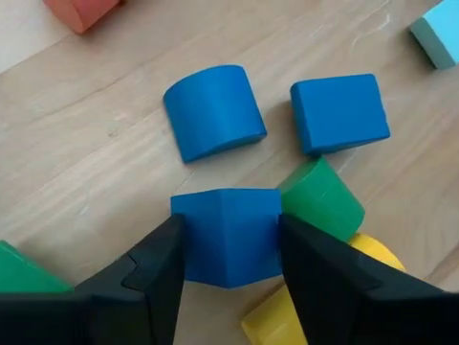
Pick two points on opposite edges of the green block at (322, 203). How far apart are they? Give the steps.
Real size ~ 3.3 cm
Endpoints: (293, 174), (353, 235)
Apparent size = sqrt((353 - 293)**2 + (235 - 174)**2) = 86 px
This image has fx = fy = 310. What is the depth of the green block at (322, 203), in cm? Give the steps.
Depth = focal length * real size / apparent size = 310 * 3.3 / 86 = 11.9 cm
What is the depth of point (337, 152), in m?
0.13
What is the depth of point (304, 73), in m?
0.12
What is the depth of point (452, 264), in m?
0.13
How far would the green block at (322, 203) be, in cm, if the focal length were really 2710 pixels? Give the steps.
Depth = focal length * real size / apparent size = 2710 * 3.3 / 86 = 104.0 cm
